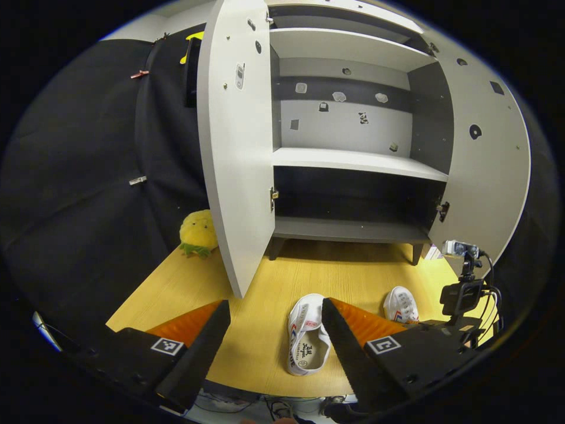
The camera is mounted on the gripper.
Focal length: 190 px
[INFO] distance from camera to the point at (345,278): 46.8 centimeters
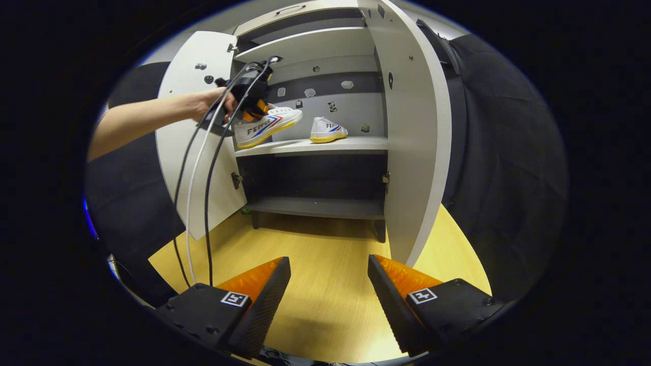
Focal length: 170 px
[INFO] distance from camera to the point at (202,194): 34.2 centimeters
